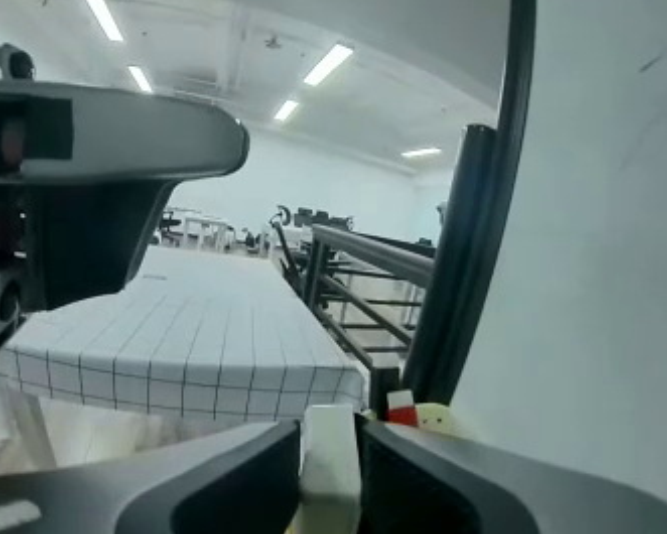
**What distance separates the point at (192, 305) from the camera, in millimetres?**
about 857 millimetres

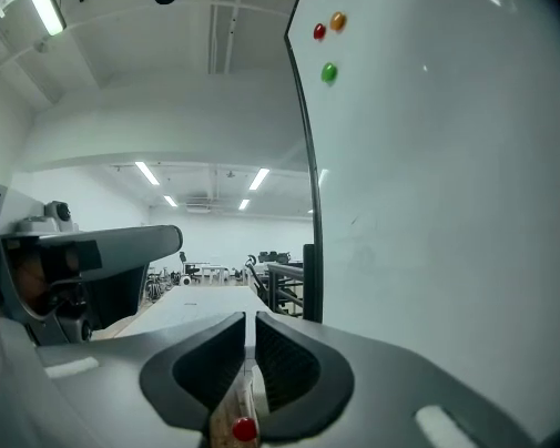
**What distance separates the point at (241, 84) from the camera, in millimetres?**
about 1788 millimetres

